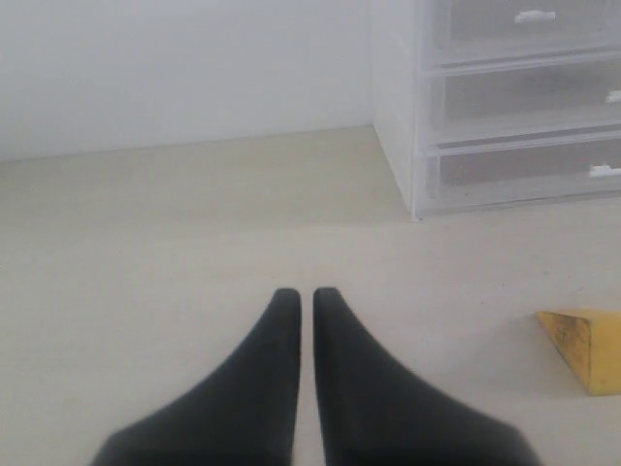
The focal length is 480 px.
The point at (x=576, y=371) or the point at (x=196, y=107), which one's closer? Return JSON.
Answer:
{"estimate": "point at (x=576, y=371)"}
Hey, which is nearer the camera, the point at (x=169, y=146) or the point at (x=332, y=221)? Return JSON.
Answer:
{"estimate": "point at (x=332, y=221)"}
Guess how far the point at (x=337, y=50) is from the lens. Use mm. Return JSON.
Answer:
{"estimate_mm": 616}
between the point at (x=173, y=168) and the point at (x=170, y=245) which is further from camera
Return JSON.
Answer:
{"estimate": "point at (x=173, y=168)"}
